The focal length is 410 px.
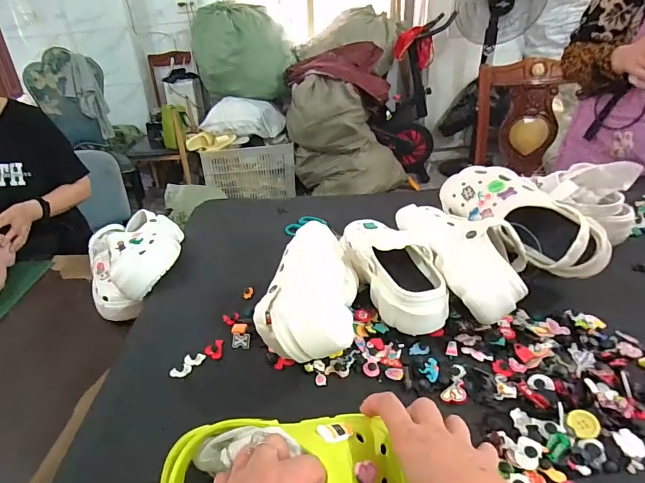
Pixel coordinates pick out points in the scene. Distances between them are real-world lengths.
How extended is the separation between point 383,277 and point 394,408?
281 millimetres

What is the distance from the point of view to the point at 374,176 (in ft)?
8.517

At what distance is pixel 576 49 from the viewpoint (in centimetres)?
109.6

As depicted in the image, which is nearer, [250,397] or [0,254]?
[250,397]

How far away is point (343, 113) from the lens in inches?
93.38

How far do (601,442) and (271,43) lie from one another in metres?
2.676

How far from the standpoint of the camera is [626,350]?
0.572 metres

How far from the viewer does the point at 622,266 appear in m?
0.744

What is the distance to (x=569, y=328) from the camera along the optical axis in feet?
1.994

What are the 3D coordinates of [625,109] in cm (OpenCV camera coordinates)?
(74.5, -32.8, 109.7)

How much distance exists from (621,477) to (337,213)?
2.062 feet

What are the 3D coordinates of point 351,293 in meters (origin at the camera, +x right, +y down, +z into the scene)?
(0.041, 0.078, 0.614)

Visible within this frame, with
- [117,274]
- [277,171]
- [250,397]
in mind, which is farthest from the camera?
[277,171]

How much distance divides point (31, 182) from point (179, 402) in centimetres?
95.0

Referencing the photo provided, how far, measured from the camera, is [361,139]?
2.496m

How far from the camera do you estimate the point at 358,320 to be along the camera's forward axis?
626 mm

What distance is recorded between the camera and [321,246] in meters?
0.639

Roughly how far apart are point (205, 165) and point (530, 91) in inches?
73.18

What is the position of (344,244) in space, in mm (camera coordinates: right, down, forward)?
(36, 4, 734)

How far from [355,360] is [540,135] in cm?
152.3

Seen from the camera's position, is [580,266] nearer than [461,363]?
No

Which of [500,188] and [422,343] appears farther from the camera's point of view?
[500,188]

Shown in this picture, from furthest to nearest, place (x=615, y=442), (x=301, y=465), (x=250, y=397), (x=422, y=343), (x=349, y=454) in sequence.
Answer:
(x=422, y=343) > (x=250, y=397) > (x=615, y=442) > (x=349, y=454) > (x=301, y=465)
